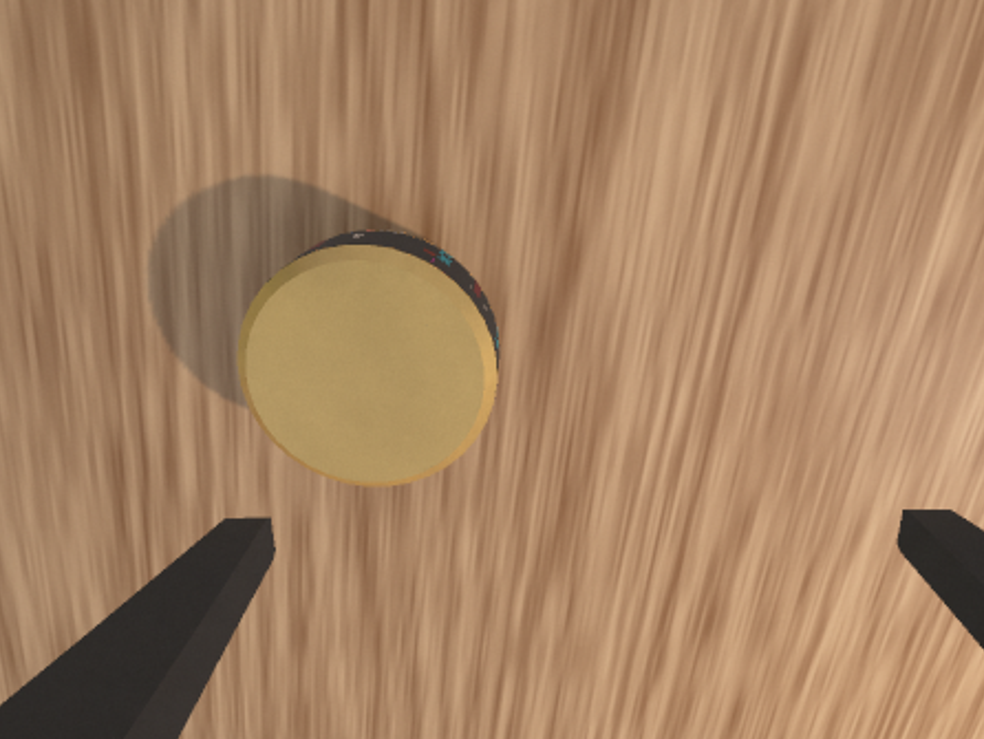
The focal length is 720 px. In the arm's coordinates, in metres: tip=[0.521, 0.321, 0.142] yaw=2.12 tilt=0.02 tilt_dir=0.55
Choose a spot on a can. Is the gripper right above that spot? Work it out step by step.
Can: at (371, 358)
Spot straight below the gripper: (548, 289)
Offset right in the image ≈ -0.058 m
Offset up in the image ≈ -0.013 m
Image right, in the arm's axes = (cos(yaw), sin(yaw)) = (cos(2.12), sin(2.12)) = (-0.522, 0.853)
Image up, in the arm's axes = (-sin(yaw), cos(yaw)) = (-0.853, -0.522)
Move = offset right × image right + offset up × image up = -0.058 × (-0.522, 0.853) + (-0.013) × (-0.853, -0.522) = (0.041, -0.043) m
Goal = tip + move = (0.521, 0.321) + (0.041, -0.043) = (0.562, 0.278) m
Distance to move = √(0.041² + (-0.043)²) = 0.059 m
Lined up (within 0.02 m)? 0.059 ≥ 0.02, so no
